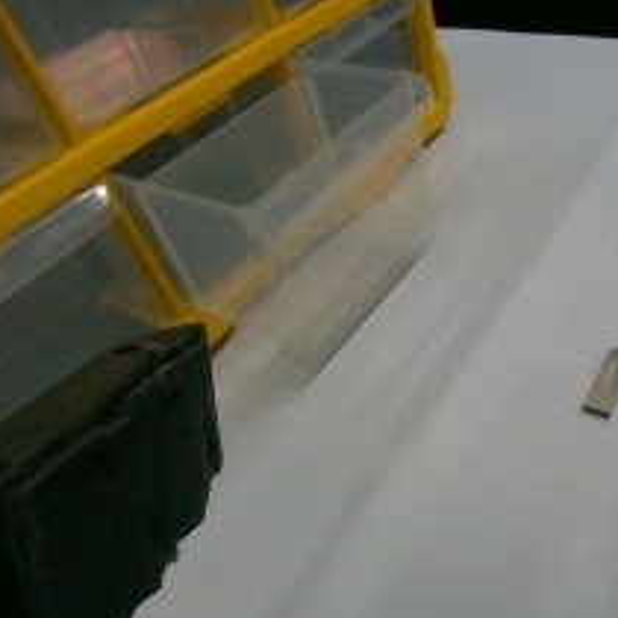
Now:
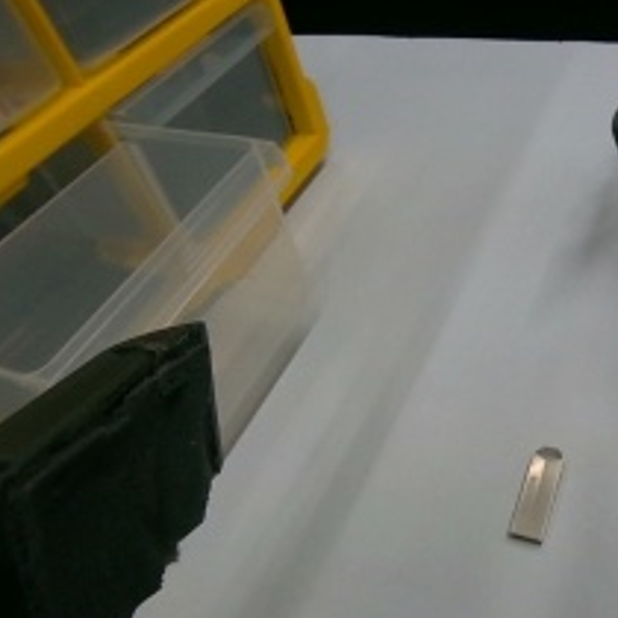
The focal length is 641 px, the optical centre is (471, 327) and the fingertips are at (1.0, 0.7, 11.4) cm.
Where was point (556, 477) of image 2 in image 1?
out of view
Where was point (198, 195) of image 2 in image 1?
[351, 119]
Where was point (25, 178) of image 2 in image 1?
[216, 101]
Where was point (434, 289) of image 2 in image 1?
[534, 227]
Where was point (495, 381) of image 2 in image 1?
[581, 297]
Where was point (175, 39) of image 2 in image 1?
[347, 0]
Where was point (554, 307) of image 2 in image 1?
out of view
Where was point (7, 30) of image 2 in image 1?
out of view
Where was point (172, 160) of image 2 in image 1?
[335, 92]
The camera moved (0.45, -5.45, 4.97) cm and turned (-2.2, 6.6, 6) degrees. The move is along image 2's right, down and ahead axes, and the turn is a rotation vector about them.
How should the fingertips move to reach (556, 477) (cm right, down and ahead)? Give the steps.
Match in image 1: out of view, so can't triangulate
Depth ≈ 24.5 cm
Right of the camera = (x - centre x) · depth / focal length = (556 - 471) · 24.5 / 641 = 3.2 cm
Down from the camera = (y - centre y) · depth / focal length = (477 - 327) · 24.5 / 641 = 5.7 cm
Offset = (right, down, depth) - fingertips = (3.2, 5.7, 24.5) - (1.0, 0.7, 11.4) = (2.2, 5.0, 13.1) cm
Between the fingers? no
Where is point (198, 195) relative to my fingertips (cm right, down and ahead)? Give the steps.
Match in image 1: (351, 119)
Lens distortion: small
With the camera's turn undone = (351, 119) rotated by (2.2, -6.6, -6) degrees = (247, 103)
Disparity in y = 103 - 195 = -92 px
Pixels from centre = 103 - 327 = -224 px
Depth = (focal length · move down - pixels from centre · move ahead) / disparity = (641 · (-5.45) - (-224) · 4.97) / (-92) = (-3493.45 - (-1113.28)) / (-92) = -2380.17 / (-92) = 25.9 cm
Right of the camera = (x - centre x) · depth / focal length = (198 - 471) · 25.9 / 641 = -11.0 cm
Down from the camera = (y - centre y) · depth / focal length = (195 - 327) · 25.9 / 641 = -5.3 cm
Offset = (right, down, depth) - fingertips = (-11.0, -5.3, 25.9) - (1.0, 0.7, 11.4) = (-12.0, -6.0, 14.5) cm
Between the fingers? no
